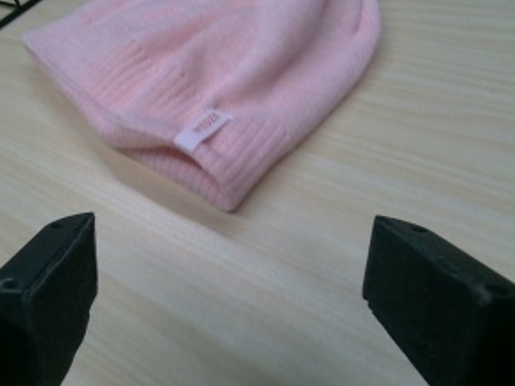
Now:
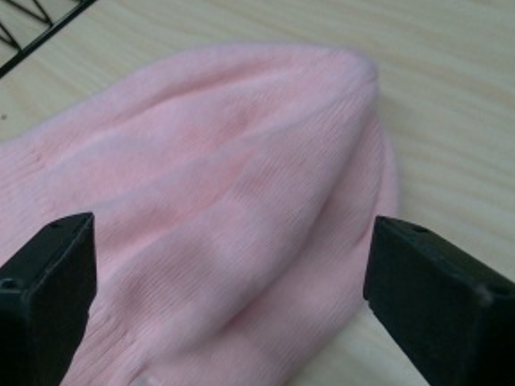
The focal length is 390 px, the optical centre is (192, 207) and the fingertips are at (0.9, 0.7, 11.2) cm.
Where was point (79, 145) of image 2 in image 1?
[122, 8]
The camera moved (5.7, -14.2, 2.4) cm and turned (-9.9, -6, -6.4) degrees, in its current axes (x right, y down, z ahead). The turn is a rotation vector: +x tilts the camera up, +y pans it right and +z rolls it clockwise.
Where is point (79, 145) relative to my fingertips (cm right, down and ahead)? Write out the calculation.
Match in image 1: (122, 8)
Lens distortion: small
Without the rotation = (122, 8) rotated by (9.9, 6, 6.4) degrees = (187, -88)
Parallax in y = -88 - 145 = -233 px
Pixels from centre = -88 - 207 = -295 px
Depth = (focal length × move down - pixels from centre × move ahead) / parallax = (390 × (-14.2) - (-295) × 2.4) / (-233) = (-5538 - (-708)) / (-233) = -4830 / (-233) = 20.7 cm
Right of the camera = (x - centre x) × depth / focal length = (79 - 192) × 20.7 / 390 = -6.0 cm
Down from the camera = (y - centre y) × depth / focal length = (145 - 207) × 20.7 / 390 = -3.3 cm
Offset = (right, down, depth) - fingertips = (-6.0, -3.3, 20.7) - (0.9, 0.7, 11.2) = (-6.9, -4.0, 9.5) cm
Would the fingertips close on that exact spot? no
